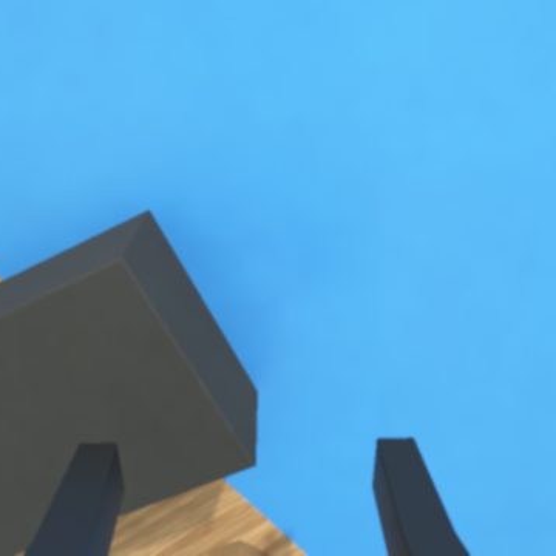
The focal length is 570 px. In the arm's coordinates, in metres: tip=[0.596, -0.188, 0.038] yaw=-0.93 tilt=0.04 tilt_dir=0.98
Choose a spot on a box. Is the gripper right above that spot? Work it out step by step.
Box: pixel (11, 408)
Spot straight below the gripper: (252, 349)
Offset right in the picture ≈ -0.069 m
Offset up in the picture ≈ 0.006 m (as if seen from straight overhead; perspective puts the point's pixel below the landing spot)
Picture right, in the arm's axes = (cos(yaw), sin(yaw)) = (cos(-0.93), sin(-0.93)) = (0.598, -0.802)
Picture up, in the arm's axes = (-sin(yaw), cos(yaw)) = (0.802, 0.598)
Move = offset right × picture right + offset up × picture up = -0.069 × (0.598, -0.802) + 0.006 × (0.802, 0.598) = (-0.036, 0.059) m
New position = tip + move = (0.596, -0.188) + (-0.036, 0.059) = (0.560, -0.129) m
Distance to move = √((-0.036)² + 0.059²) = 0.069 m
Lined up (within 0.02 m)? 0.069 ≥ 0.02, so no
